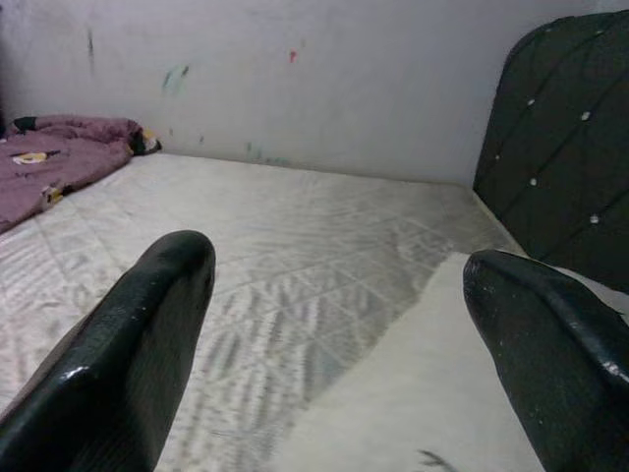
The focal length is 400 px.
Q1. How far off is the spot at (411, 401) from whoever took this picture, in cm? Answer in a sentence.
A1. From where the picture was taken, the spot at (411, 401) is about 37.9 centimetres away.

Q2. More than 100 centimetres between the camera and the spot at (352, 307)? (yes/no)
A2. no

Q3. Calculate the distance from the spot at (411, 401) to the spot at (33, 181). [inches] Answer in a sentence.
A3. The distance of the spot at (411, 401) from the spot at (33, 181) is about 44.7 inches.

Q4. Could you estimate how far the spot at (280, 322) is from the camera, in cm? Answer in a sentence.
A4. The camera sees the spot at (280, 322) at a depth of 68.2 centimetres.

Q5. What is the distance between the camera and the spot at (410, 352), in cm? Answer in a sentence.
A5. Seen from the camera, the spot at (410, 352) lies at a depth of 44.9 centimetres.

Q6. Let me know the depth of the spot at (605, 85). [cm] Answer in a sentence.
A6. The depth of the spot at (605, 85) is 77.1 centimetres.

